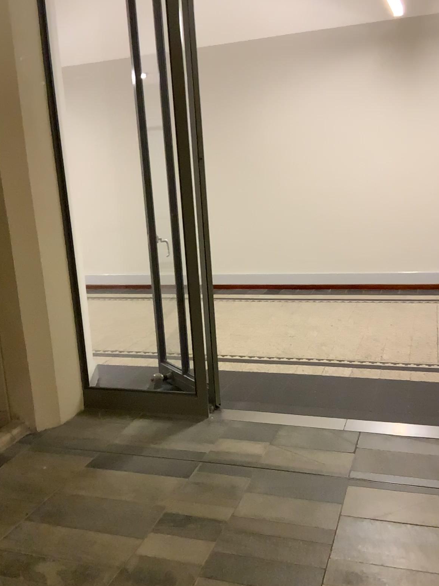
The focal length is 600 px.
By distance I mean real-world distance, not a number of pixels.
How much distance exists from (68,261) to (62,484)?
141 centimetres

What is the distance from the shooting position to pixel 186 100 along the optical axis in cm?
341

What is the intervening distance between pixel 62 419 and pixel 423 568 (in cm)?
234

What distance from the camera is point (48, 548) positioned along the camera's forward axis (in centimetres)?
246

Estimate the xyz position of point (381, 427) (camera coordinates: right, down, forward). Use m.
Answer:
(0.91, 0.76, 3.38)

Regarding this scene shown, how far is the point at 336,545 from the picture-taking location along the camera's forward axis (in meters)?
2.36

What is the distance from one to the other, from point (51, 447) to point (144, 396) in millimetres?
723

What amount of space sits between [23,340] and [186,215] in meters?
1.22

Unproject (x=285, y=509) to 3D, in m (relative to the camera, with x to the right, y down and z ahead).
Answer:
(0.29, 0.95, 2.63)

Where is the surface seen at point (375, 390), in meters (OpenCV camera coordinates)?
(1.02, 0.64, 3.93)

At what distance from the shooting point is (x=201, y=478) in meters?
2.95

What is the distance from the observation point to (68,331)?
3.79 m

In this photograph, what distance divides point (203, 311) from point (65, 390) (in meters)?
1.03

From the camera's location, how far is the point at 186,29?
11.1 ft

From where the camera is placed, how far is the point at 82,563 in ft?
7.73

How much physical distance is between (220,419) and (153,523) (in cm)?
114

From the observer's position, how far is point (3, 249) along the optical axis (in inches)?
136

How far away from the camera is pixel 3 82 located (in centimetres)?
331
